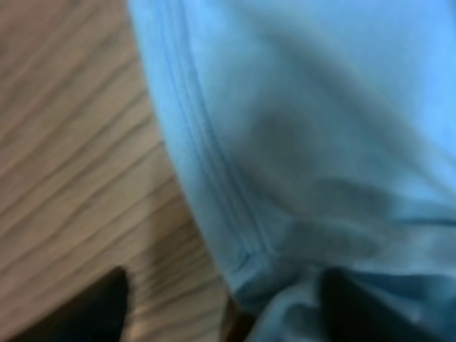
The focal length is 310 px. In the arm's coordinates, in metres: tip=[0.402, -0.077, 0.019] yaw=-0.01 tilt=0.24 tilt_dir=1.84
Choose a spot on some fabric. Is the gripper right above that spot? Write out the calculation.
Fabric: pixel (344, 104)
Going straight down, the gripper lands at: (228, 249)
Gap right in the image ~ 0.039 m
Gap up in the image ~ 0.053 m
Image right, in the arm's axes = (cos(yaw), sin(yaw)) = (cos(-0.01), sin(-0.01)) = (1.000, -0.010)
Image up, in the arm's axes = (-sin(yaw), cos(yaw)) = (0.010, 1.000)
Move = gap right * image right + gap up * image up = 0.039 * (1.000, -0.010) + 0.053 * (0.010, 1.000) = (0.040, 0.053) m
Target = tip + move = (0.402, -0.077) + (0.040, 0.053) = (0.442, -0.024) m
Length of the move = sqrt(0.040**2 + 0.053**2) = 0.066 m
Lined up (within 0.02 m)? 0.066 >= 0.02, so no
